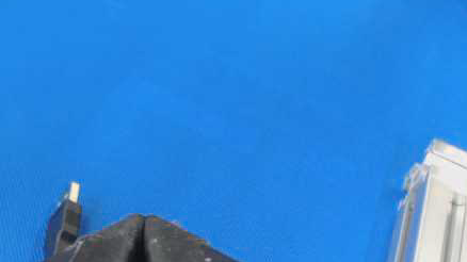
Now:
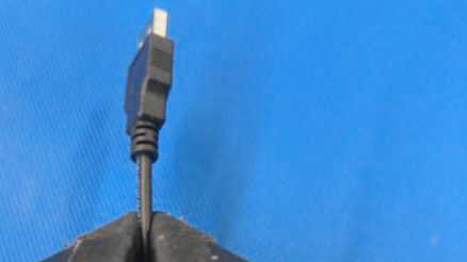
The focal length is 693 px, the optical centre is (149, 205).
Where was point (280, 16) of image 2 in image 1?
[193, 172]
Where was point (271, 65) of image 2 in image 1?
[181, 206]
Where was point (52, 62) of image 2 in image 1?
[18, 179]
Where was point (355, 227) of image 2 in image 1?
out of view
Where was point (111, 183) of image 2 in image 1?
out of view
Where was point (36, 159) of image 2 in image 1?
out of view
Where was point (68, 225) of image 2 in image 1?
out of view
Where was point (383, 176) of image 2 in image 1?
out of view
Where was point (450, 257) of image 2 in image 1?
out of view
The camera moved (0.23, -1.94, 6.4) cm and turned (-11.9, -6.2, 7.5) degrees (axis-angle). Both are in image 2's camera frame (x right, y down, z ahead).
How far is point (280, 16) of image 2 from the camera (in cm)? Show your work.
Same point in image 1: (193, 172)
Lens distortion: small
With the camera's turn undone = (193, 172) rotated by (11.9, 6.2, -7.5) degrees = (257, 12)
Disparity in x = 257 - 280 = -23 px
Pixels from centre = 257 - 149 = 108 px
Depth = (focal length · move right - pixels from centre · move ahead) / disparity = (693 · 0.23 - 108 · 6.4) / (-23) = (159.39 - 691.2) / (-23) = -531.81 / (-23) = 23.1 cm
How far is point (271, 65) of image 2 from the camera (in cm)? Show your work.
Same point in image 1: (181, 206)
Lens distortion: small
With the camera's turn undone = (181, 206) rotated by (11.9, 6.2, -7.5) degrees = (249, 50)
Disparity in x = 249 - 271 = -22 px
Pixels from centre = 249 - 149 = 100 px
Depth = (focal length · move right - pixels from centre · move ahead) / disparity = (693 · 0.23 - 100 · 6.4) / (-22) = (159.39 - 640) / (-22) = -480.61 / (-22) = 21.8 cm
